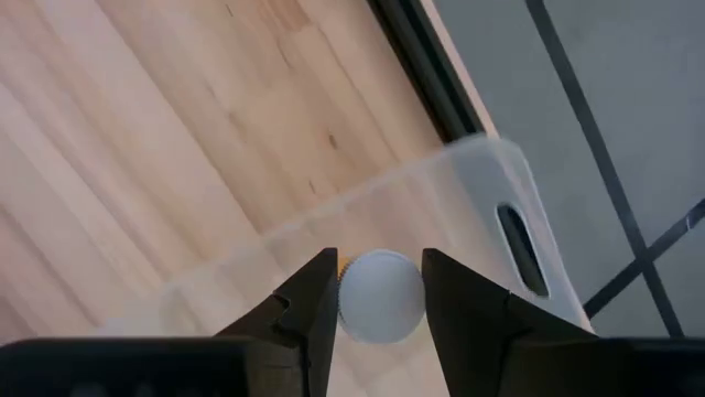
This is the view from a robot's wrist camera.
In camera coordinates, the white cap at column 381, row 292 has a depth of 0.108 m.
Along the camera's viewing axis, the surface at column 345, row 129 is 0.224 m out.
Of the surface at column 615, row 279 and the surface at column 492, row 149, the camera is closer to the surface at column 492, row 149.
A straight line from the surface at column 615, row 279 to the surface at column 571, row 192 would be 0.416 m long.
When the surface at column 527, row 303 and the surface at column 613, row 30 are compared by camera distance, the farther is the surface at column 613, row 30.
